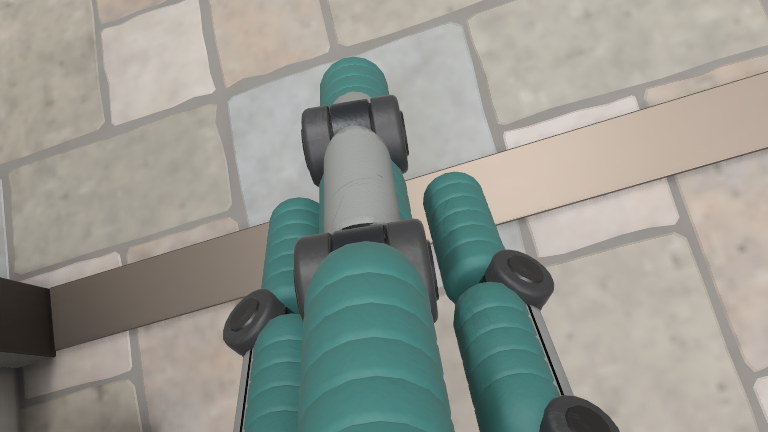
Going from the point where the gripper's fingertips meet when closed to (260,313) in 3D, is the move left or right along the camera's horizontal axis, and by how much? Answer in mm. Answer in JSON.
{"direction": "left", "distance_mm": 23}

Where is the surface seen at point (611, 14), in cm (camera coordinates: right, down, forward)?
(18.3, -16.2, 58.6)

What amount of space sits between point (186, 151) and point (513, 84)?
0.954ft

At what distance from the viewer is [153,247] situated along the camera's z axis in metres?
0.633

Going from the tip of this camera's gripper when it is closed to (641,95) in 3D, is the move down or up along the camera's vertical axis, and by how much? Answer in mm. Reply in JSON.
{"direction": "up", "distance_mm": 89}

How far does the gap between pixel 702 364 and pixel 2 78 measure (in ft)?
2.227

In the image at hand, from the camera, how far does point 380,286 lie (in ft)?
0.275

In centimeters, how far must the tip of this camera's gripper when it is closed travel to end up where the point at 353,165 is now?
5.9

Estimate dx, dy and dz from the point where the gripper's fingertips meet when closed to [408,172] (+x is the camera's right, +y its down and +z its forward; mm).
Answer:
(23, -31, 418)

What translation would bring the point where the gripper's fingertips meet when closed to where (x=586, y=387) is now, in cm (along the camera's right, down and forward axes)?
(14.7, 12.7, 34.4)

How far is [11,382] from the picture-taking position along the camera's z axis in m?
0.625

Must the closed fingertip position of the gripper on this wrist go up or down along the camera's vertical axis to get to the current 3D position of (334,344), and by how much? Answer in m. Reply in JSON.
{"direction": "down", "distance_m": 0.018}

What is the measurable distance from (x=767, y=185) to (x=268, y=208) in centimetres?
38.4

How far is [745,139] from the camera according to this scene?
53.4 centimetres

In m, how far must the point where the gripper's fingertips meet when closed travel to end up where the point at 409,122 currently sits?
0.436

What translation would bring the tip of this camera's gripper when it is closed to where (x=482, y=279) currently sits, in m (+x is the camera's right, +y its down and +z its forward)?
(0.024, 0.018, -0.016)

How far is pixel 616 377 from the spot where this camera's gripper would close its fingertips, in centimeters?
39.8

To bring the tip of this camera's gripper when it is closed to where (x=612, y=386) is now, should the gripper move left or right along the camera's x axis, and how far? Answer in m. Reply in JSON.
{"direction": "right", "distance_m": 0.164}

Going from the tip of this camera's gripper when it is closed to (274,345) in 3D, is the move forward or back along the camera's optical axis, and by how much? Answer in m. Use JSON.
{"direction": "back", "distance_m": 0.030}

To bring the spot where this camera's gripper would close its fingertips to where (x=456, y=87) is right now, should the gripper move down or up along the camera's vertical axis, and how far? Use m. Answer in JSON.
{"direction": "up", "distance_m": 0.102}
